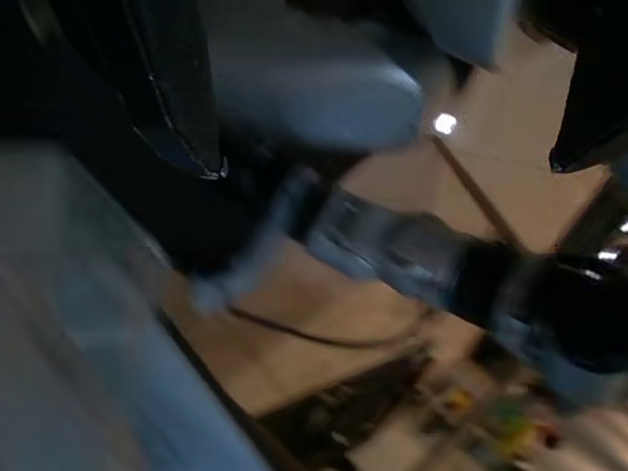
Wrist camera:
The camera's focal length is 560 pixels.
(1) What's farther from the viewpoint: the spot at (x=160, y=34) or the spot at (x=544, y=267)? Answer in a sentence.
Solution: The more distant is the spot at (x=544, y=267).
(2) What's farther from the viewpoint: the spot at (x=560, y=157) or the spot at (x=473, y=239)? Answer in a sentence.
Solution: The more distant is the spot at (x=473, y=239).
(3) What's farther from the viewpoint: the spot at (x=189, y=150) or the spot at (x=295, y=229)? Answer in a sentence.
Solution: The more distant is the spot at (x=295, y=229).
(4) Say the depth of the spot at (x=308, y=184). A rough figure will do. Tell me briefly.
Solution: Estimated at 412 mm.
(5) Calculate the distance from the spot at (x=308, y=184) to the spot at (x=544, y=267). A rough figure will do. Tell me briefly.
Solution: Approximately 173 mm.
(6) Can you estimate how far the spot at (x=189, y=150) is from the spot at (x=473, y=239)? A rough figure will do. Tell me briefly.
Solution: About 299 mm.
